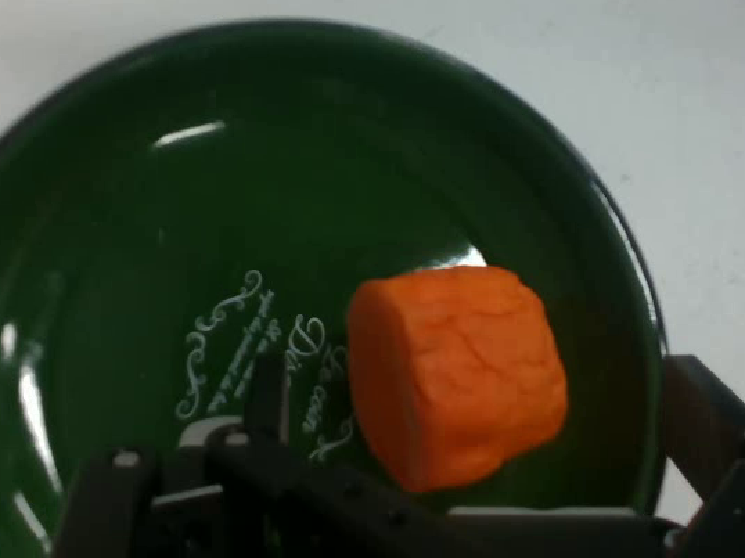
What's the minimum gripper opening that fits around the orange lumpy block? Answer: approximately 6.4 cm
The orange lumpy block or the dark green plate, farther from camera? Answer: the dark green plate
